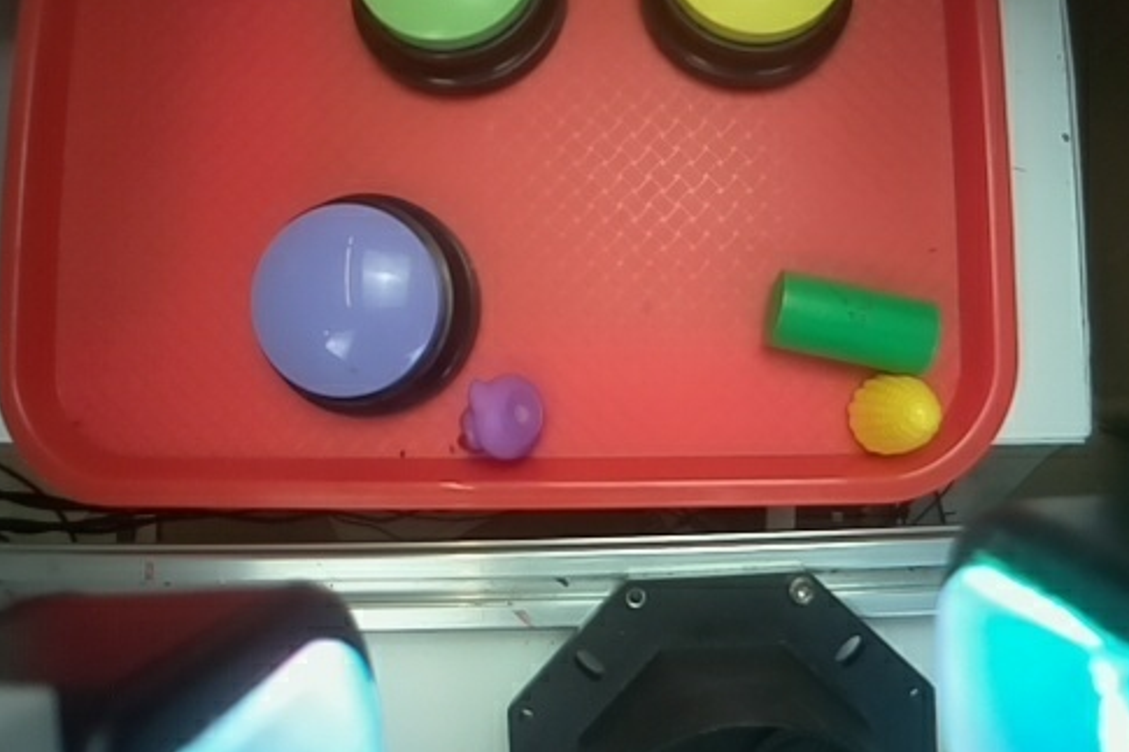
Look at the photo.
Question: Depth of the metal rail at 534,569 from the viewer? (in mm) Reply in plain English.
Answer: Along the camera's viewing axis, the metal rail at 534,569 is 298 mm out.

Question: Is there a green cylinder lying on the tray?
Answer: Yes, a green cylinder is lying on the tray.

Question: How wide should I open the fingers to get around the purple curved toy at 503,415? (in mm) Reply in plain English.
Answer: The physical width of the purple curved toy at 503,415 comes out to 31 mm.

Question: What width must the gripper clear to close on the purple-blue button at 354,296? (in mm) Reply in plain English.
Answer: A gripper closing on the purple-blue button at 354,296 needs an opening of about 75 mm.

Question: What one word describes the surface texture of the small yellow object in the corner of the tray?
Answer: Ridged

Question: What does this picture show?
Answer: A red tray holds three large round push buttons, a green cylinder, a small purple toy and a ridged yellow object, with a metal rail and black gripper parts in front of it.

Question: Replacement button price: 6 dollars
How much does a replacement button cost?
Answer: A replacement button costs 6 dollars.

